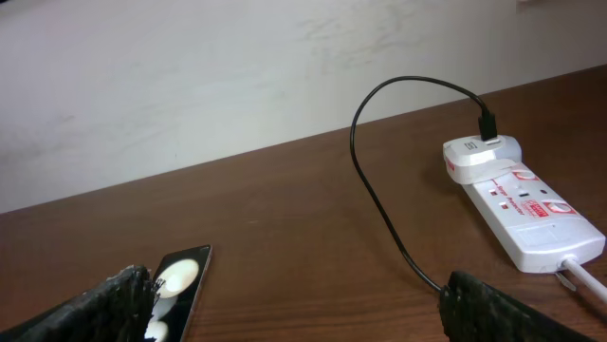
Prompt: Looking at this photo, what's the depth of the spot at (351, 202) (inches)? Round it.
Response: 16

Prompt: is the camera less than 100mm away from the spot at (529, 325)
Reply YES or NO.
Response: YES

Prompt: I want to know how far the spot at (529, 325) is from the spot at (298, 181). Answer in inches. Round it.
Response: 17

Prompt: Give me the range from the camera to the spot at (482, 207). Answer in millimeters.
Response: 316

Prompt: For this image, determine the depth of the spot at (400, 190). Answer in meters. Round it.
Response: 0.40

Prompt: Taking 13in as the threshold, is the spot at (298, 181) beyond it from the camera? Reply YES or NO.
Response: YES

